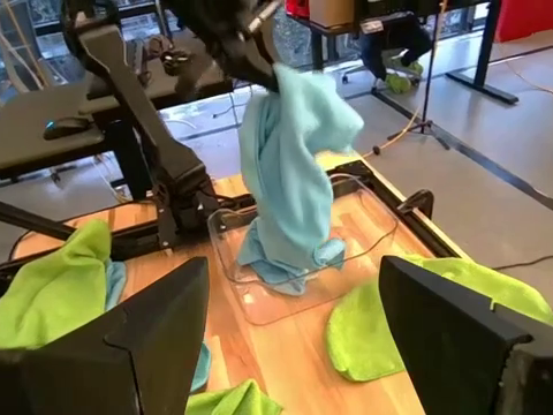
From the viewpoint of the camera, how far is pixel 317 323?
21.13 inches

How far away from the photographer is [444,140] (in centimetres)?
260.3

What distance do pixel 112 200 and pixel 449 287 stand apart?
256.6cm

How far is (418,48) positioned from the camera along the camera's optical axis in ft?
10.317

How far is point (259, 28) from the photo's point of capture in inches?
16.10

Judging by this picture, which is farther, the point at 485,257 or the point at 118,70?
the point at 485,257

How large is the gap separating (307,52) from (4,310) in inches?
138.13

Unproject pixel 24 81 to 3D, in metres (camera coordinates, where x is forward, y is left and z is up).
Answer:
(2.503, 1.744, 0.873)

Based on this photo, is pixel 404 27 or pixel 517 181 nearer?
pixel 517 181

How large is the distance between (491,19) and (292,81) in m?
3.195

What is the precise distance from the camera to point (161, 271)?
0.654 m

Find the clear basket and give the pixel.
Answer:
[355, 246]

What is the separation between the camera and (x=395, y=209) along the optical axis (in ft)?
2.274

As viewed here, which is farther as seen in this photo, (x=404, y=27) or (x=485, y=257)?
(x=404, y=27)

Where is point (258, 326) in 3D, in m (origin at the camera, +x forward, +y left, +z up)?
(0.542, 0.026, -0.173)

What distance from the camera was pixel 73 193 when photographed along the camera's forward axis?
252.4cm

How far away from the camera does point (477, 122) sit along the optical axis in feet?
8.957

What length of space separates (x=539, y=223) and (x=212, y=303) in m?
1.891
